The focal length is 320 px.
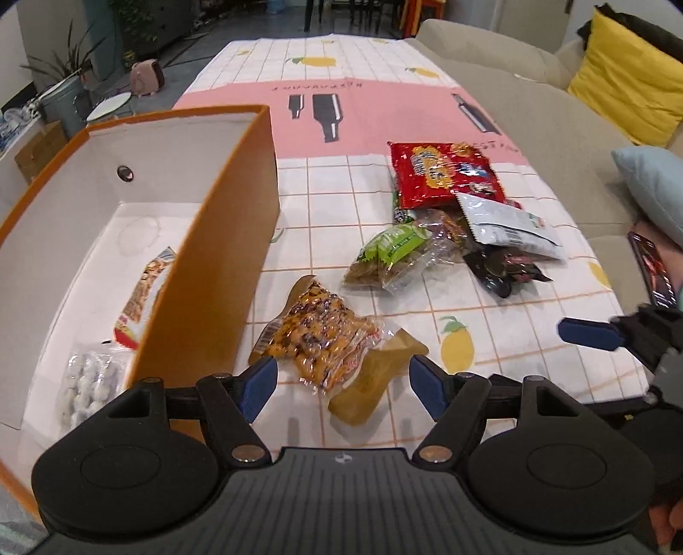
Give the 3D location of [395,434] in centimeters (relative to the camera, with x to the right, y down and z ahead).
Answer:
(3.5, 10.2, 20.1)

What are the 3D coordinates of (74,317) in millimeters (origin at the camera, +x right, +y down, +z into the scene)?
(-259, 29, 225)

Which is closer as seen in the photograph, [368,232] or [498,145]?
[368,232]

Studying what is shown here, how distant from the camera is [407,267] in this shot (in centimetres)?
22.7

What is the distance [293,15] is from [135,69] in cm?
288.2

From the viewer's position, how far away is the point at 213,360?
6.95 inches

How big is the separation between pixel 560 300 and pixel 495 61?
3.067ft

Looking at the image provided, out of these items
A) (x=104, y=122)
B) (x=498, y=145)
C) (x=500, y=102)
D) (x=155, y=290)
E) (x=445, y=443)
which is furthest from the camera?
(x=500, y=102)

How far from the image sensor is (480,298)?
26.4 centimetres

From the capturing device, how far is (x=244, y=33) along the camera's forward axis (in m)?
2.394

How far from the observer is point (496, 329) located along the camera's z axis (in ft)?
0.815

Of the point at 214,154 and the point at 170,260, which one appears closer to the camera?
the point at 170,260

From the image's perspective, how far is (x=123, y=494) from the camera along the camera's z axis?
0.128ft

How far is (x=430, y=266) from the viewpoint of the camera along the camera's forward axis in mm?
281

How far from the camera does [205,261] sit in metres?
0.153

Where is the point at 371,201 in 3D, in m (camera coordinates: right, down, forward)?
(0.029, -0.089, 0.324)

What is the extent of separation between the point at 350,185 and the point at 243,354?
21.2 centimetres

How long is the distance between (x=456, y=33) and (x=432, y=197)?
3.079ft

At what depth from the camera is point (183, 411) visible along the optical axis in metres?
0.085

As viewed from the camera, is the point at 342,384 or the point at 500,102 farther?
the point at 500,102

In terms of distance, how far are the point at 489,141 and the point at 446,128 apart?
70 millimetres

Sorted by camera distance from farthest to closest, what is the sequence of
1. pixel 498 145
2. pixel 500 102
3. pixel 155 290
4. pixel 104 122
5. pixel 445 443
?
pixel 500 102
pixel 498 145
pixel 104 122
pixel 155 290
pixel 445 443

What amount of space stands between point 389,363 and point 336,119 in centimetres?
37.0
